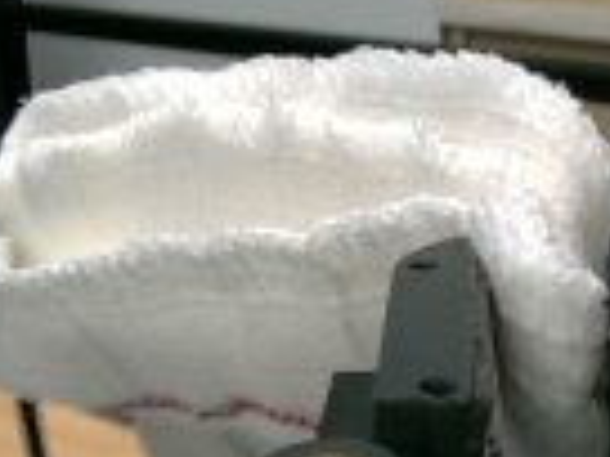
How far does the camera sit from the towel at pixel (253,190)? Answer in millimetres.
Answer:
~149 mm.
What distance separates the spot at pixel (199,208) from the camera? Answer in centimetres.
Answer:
~15.3 cm.
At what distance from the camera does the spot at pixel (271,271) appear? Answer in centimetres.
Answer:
~12.7 cm.
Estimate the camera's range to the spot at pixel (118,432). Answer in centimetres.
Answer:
~66.0 cm.
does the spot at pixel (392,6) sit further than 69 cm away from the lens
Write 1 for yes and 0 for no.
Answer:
1
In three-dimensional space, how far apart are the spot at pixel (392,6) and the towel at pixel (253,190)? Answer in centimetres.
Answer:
~139.0 cm.
